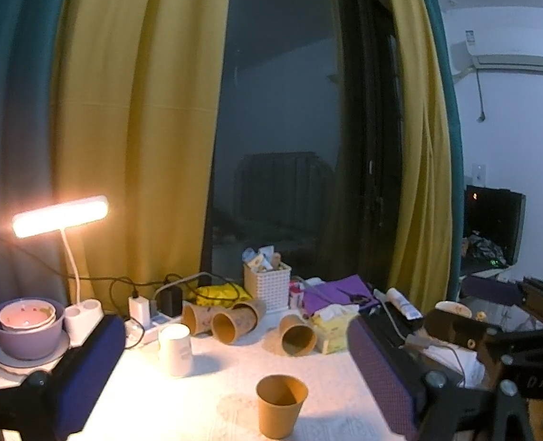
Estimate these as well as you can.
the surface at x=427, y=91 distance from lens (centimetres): 111.2
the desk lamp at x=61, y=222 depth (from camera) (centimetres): 35.1
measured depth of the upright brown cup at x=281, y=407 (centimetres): 30.4
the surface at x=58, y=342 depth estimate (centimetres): 40.8
